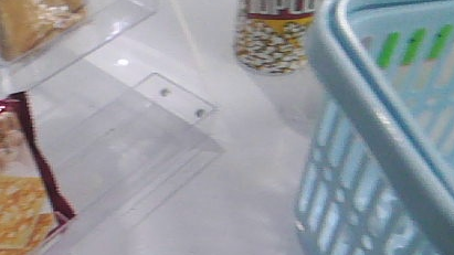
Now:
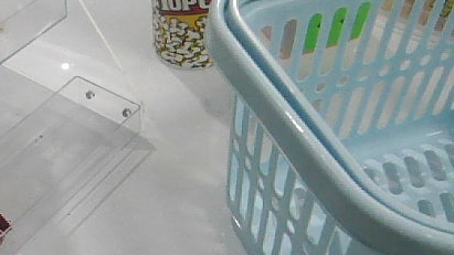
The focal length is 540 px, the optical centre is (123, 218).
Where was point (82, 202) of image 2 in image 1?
[147, 198]
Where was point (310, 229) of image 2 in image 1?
[389, 246]
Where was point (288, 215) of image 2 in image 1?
[365, 230]
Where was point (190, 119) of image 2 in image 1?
[263, 125]
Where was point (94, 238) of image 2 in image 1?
[157, 236]
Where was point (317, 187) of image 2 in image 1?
[410, 202]
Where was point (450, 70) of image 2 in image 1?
out of view
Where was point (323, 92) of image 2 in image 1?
[409, 107]
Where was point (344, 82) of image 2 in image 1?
[433, 99]
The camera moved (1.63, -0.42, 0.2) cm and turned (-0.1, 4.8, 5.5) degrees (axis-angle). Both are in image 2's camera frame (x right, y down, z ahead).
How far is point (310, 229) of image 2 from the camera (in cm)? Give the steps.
Same point in image 1: (389, 246)
Lens distortion: small
With the camera's turn undone = (389, 246) rotated by (0.1, -4.8, -5.5) degrees = (336, 221)
Parallax in x = 336 − 310 = 26 px
Pixels from centre = 336 − 123 = 213 px
Depth = (focal length × move right − pixels from centre × move ahead) / parallax = (540 × 1.63 − 213 × 0.2) / 26 = (880.2 − 42.6) / 26 = 837.6 / 26 = 32.2 cm
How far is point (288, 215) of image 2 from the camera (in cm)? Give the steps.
Same point in image 1: (365, 230)
Lens distortion: small
With the camera's turn undone = (365, 230) rotated by (0.1, -4.8, -5.5) degrees = (313, 208)
Parallax in x = 313 − 288 = 25 px
Pixels from centre = 313 − 123 = 190 px
Depth = (focal length × move right − pixels from centre × move ahead) / parallax = (540 × 1.63 − 190 × 0.2) / 25 = (880.2 − 38) / 25 = 842.2 / 25 = 33.7 cm
